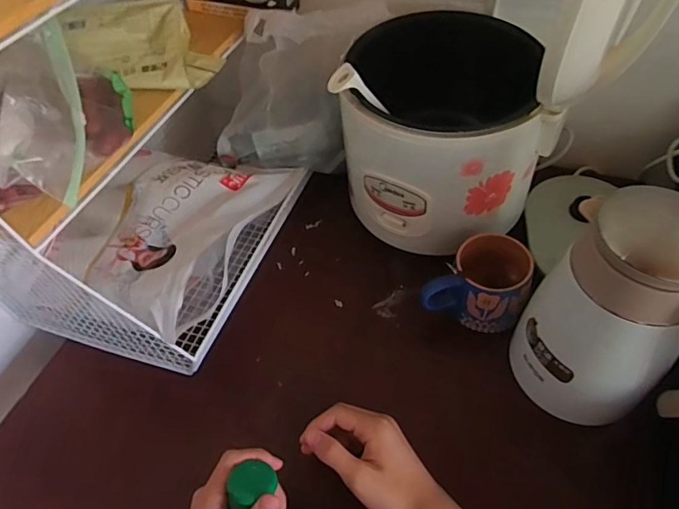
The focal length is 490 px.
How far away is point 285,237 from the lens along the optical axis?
709 mm

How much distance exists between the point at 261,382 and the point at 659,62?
66.6cm

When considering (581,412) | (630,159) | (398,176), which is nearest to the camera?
(581,412)

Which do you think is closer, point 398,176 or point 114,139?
point 114,139

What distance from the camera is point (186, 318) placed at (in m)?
0.544

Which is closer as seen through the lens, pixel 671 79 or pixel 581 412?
pixel 581 412

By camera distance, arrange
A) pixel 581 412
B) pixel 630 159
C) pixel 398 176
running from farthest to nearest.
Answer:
pixel 630 159 > pixel 398 176 > pixel 581 412

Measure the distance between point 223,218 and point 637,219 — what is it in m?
0.424

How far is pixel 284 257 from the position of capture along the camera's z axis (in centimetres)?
68.8

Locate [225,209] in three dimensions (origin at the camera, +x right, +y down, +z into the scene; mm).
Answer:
(-138, -54, 593)

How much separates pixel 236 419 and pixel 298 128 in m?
0.394

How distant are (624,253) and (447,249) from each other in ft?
0.839

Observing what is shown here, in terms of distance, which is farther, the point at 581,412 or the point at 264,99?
the point at 264,99

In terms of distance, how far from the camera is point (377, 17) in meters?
0.619

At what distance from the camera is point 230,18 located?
2.221 feet

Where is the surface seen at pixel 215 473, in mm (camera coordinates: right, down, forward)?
(-106, 189, 424)

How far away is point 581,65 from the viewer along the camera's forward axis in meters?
0.386

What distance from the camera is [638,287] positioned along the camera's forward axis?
0.382m

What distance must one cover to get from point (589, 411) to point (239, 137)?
0.563m

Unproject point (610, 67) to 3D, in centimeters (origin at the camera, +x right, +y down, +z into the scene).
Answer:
(25.3, -17.5, 44.2)

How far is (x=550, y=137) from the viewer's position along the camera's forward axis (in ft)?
1.740

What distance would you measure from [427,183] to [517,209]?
6.37 inches

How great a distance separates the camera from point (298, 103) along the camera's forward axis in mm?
676
